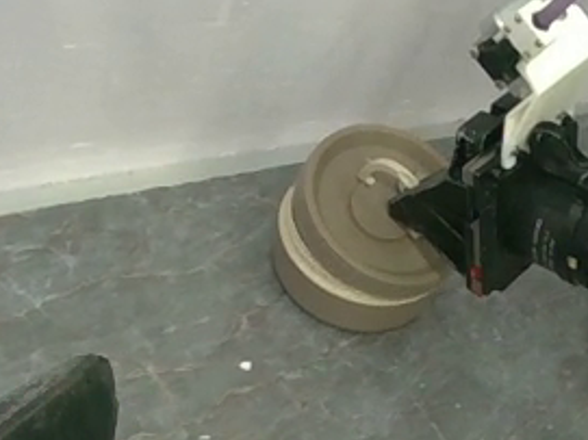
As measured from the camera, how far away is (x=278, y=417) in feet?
1.838

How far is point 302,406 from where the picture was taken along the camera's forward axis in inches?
22.39

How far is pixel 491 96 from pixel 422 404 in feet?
0.990

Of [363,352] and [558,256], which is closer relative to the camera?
[558,256]

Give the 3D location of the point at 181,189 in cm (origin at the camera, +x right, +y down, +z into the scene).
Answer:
(-7.6, -2.0, 66.1)

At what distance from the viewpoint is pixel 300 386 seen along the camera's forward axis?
1.892ft

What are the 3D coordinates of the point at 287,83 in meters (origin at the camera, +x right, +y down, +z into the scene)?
(-0.003, -0.096, 0.673)

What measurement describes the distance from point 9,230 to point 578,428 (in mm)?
386

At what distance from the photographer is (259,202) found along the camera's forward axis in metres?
0.666

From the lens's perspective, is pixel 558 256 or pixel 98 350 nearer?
pixel 558 256

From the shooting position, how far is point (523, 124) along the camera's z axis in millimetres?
445

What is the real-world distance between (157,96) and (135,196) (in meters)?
0.069

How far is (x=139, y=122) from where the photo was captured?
64.7 centimetres

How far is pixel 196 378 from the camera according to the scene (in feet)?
1.865

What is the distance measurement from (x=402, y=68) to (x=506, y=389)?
255 mm

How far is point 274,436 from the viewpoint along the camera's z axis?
553mm

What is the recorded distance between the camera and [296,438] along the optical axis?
1.816ft

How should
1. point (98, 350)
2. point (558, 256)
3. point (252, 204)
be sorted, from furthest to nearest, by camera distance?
1. point (252, 204)
2. point (98, 350)
3. point (558, 256)

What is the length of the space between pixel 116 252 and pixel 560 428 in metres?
0.309

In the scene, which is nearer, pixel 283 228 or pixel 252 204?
pixel 283 228

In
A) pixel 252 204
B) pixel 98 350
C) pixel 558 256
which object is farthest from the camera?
pixel 252 204

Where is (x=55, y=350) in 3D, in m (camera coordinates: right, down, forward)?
(-0.138, 0.077, 0.563)

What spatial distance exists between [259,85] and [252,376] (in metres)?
0.208
